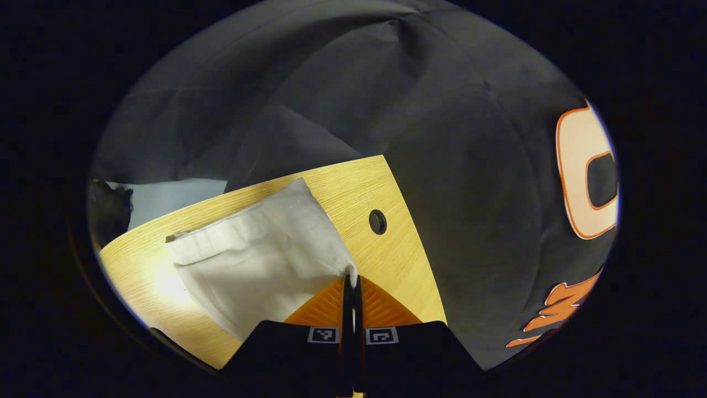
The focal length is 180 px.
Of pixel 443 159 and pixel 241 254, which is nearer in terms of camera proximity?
pixel 241 254

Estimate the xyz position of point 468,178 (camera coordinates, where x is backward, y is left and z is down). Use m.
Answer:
(-0.349, -0.269, -0.061)

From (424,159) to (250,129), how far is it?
1.567ft

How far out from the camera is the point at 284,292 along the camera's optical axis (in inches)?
5.46

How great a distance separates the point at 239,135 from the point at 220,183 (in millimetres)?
205

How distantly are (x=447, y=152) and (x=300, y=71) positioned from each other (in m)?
0.405

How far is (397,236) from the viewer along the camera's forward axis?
0.406 metres

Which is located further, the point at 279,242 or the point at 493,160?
the point at 493,160

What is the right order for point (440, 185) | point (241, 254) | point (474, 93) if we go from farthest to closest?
point (440, 185) > point (474, 93) > point (241, 254)

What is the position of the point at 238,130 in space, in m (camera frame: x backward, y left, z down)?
(-0.378, 0.319, -0.223)

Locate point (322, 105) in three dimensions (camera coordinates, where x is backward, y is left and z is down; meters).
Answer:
(-0.376, 0.076, -0.270)

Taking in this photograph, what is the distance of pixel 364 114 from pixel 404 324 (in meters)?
0.448

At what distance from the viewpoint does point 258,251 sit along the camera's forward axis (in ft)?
0.490

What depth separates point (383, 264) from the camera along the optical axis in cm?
34.5

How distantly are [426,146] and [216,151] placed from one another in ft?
1.906

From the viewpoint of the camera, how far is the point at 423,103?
320 mm

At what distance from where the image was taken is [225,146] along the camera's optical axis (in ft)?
1.290

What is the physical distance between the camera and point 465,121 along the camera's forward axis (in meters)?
0.296

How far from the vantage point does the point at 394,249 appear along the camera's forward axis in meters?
0.385

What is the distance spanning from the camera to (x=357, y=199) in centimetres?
34.7

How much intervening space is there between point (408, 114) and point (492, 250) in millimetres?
442

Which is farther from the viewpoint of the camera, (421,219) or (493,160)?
(421,219)

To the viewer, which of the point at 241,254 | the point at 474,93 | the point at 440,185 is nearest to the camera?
the point at 241,254
